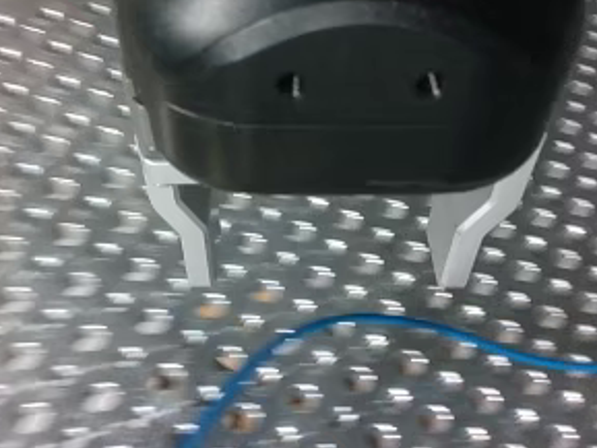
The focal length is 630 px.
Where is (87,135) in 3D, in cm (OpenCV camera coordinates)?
(-8.1, -3.4, 24.0)

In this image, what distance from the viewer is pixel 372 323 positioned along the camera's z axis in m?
0.223

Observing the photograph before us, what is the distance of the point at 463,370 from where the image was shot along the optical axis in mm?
220

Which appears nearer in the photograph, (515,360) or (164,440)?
(164,440)

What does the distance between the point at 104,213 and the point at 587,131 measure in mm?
217

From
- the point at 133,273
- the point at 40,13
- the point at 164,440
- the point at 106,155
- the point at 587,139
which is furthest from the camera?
the point at 587,139

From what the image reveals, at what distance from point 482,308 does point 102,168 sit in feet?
0.496

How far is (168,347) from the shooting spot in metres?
0.203

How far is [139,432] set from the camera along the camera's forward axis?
188 mm

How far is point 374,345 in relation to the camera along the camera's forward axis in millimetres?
218

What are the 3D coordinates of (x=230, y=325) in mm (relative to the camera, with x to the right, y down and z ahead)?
(-23, 34, 212)

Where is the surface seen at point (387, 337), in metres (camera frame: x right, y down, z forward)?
(0.031, 0.040, 0.221)

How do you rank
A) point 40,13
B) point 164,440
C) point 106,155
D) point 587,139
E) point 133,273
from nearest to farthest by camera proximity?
point 164,440 → point 133,273 → point 106,155 → point 40,13 → point 587,139

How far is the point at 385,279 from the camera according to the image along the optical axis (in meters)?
0.233

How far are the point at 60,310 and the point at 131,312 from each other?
2.2 centimetres

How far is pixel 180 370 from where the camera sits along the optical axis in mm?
200

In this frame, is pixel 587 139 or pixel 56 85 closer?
pixel 56 85

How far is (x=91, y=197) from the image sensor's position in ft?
0.743

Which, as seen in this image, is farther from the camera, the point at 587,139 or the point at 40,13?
the point at 587,139

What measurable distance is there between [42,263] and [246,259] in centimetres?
7.0

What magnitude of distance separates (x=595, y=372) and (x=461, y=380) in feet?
0.171

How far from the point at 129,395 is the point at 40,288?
4.7 cm

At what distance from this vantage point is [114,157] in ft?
0.778
